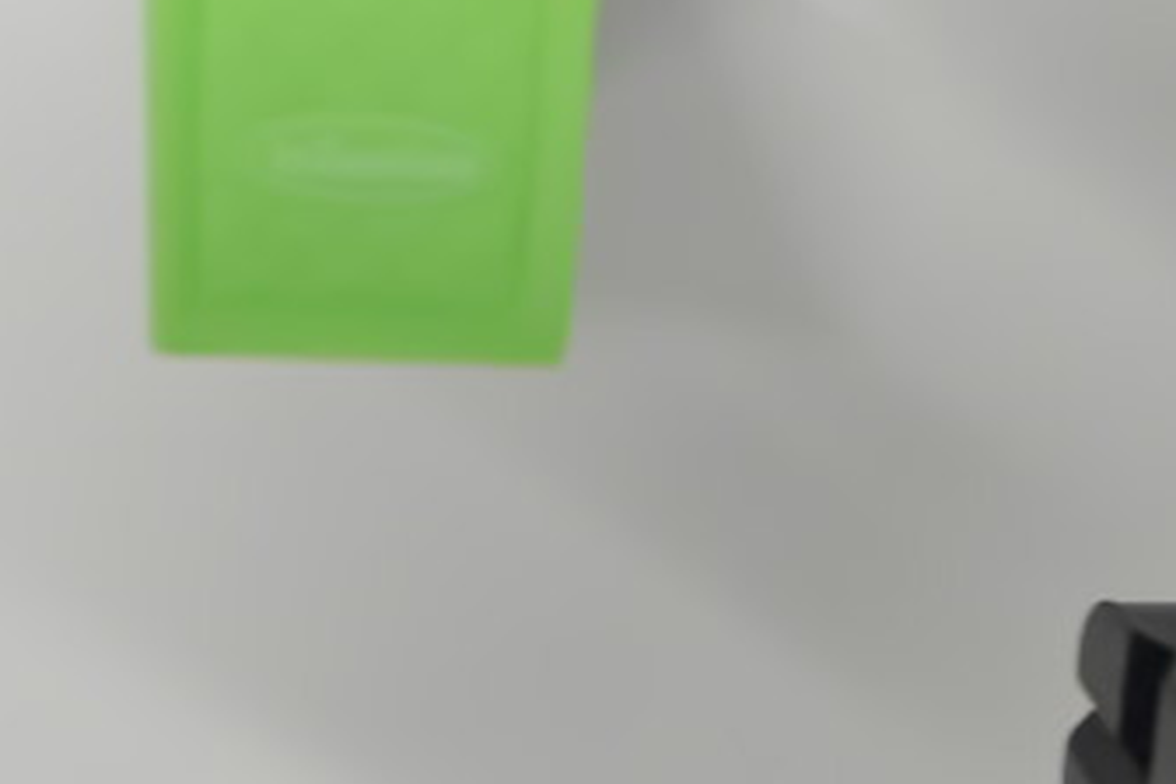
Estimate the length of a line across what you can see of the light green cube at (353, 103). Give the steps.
Actual size ≈ 5.2 cm
Edges: (152, 103), (586, 103)
Size in the image = 586 - 152 = 434 px
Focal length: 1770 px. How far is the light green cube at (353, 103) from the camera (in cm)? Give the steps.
Depth = focal length · actual size / size in the image = 1770 · 5.2 / 434 = 21.2 cm
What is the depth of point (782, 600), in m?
0.353
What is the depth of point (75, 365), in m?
0.339
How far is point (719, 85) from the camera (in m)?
0.324
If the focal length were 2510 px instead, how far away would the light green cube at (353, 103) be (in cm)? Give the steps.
Depth = focal length · actual size / size in the image = 2510 · 5.2 / 434 = 30.1 cm
